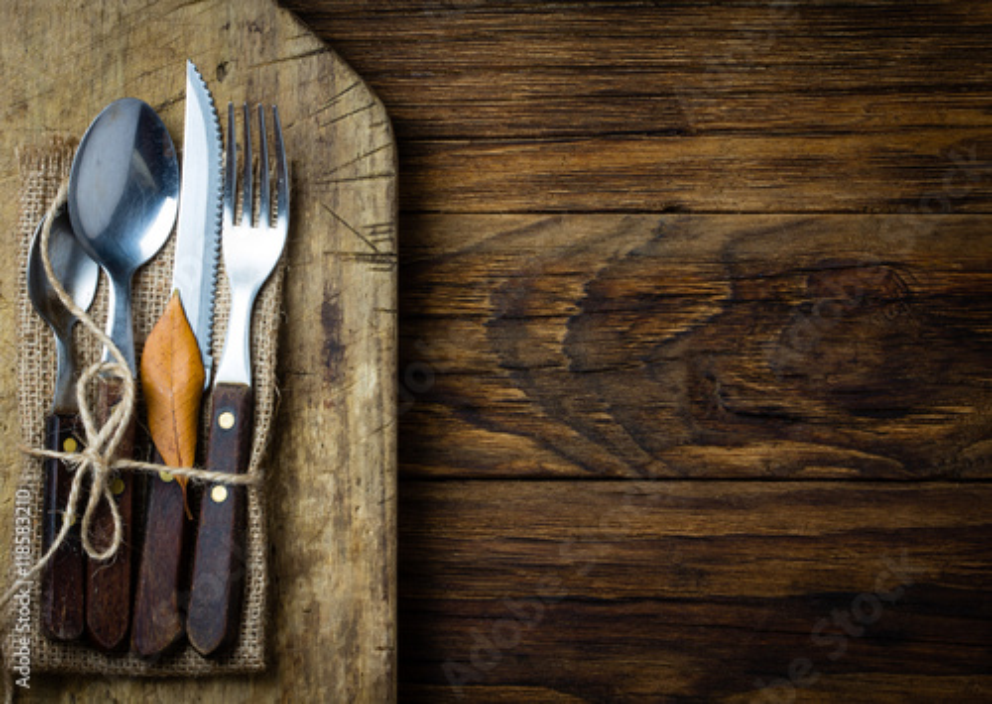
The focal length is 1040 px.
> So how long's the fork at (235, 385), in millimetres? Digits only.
196
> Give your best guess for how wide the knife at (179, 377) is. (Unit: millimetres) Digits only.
24
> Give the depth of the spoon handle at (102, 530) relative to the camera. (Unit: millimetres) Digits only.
368
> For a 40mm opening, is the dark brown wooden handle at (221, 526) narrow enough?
Yes.
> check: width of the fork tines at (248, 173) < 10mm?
No.
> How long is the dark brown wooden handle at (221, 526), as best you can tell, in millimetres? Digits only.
95
